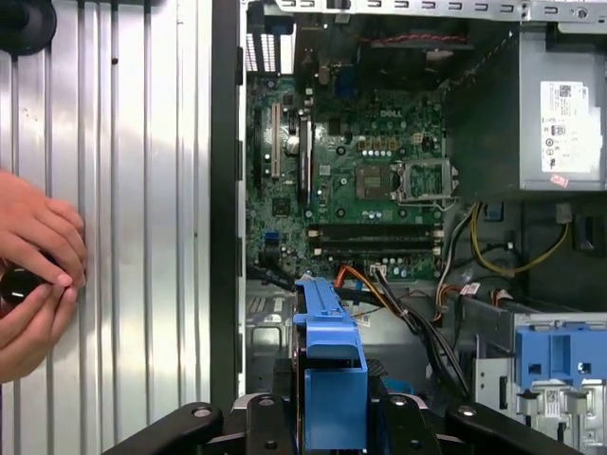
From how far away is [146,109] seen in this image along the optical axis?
1.524 feet

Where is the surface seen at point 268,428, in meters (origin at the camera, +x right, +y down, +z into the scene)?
(-0.008, 0.051, 0.096)

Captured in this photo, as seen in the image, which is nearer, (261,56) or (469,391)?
(469,391)

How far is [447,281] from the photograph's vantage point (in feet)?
1.53

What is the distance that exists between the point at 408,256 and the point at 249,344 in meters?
0.22

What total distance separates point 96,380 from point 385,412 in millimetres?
467

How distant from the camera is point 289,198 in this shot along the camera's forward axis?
1.477ft

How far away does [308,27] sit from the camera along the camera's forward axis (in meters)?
0.33

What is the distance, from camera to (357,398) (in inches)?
4.87

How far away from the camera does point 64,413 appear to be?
1.497 ft

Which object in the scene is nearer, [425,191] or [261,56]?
[261,56]

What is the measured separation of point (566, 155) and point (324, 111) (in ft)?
0.83

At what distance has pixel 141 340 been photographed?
0.46 m

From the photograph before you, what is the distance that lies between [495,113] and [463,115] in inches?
2.71

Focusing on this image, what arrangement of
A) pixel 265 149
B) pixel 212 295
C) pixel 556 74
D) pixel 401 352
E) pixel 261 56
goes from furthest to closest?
1. pixel 401 352
2. pixel 265 149
3. pixel 261 56
4. pixel 556 74
5. pixel 212 295

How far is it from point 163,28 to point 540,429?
0.58 metres

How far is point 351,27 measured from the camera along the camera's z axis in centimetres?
31.8

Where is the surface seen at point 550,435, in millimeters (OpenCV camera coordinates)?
(211, 173, 315)

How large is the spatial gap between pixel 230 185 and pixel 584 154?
0.988 ft

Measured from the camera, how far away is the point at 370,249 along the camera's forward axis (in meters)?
0.45

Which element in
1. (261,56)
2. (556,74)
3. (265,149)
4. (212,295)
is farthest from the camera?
(265,149)

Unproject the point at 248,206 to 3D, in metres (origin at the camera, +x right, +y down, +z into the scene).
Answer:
(-0.063, -0.030, 0.447)

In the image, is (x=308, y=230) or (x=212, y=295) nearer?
(x=212, y=295)
